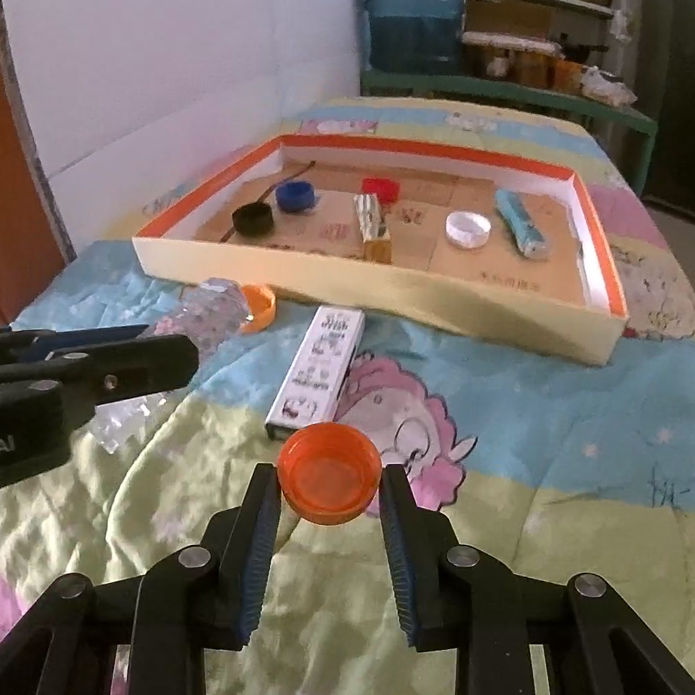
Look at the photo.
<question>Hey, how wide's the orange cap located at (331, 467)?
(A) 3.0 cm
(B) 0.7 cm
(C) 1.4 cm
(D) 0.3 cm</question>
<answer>(A) 3.0 cm</answer>
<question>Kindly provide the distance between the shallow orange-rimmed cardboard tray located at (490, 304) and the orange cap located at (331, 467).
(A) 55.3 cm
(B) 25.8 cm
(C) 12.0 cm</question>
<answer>(C) 12.0 cm</answer>
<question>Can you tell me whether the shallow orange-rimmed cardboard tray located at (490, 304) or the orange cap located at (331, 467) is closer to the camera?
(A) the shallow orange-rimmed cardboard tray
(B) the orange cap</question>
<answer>(B) the orange cap</answer>
